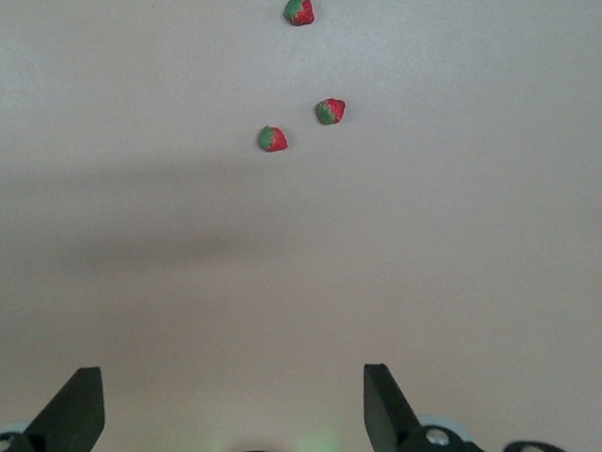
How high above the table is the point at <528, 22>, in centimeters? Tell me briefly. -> Relative to the table, the height of the point at <528, 22> is 0.0 cm.
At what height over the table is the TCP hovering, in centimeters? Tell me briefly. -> The tool tip's height over the table is 44.5 cm.
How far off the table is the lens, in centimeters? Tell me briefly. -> The lens's height over the table is 58.9 cm.
